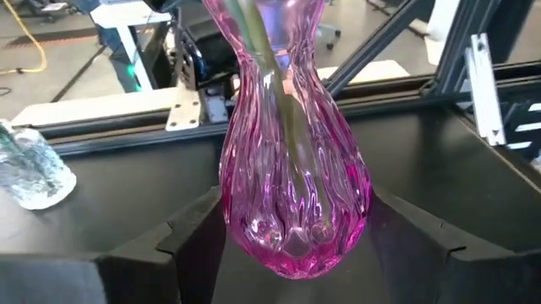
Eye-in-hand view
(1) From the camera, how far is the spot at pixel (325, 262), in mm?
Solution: 100 mm
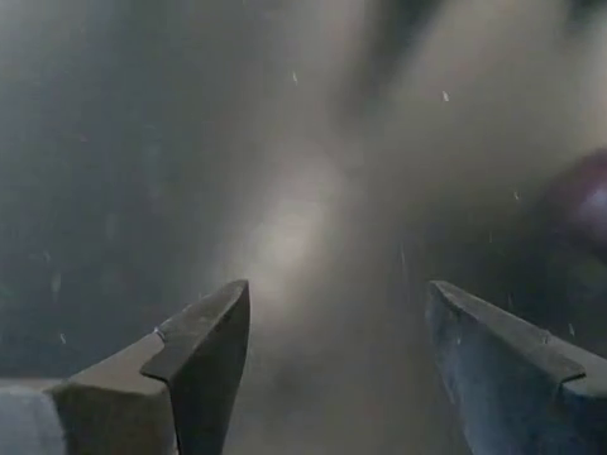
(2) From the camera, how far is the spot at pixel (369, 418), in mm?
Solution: 191 mm
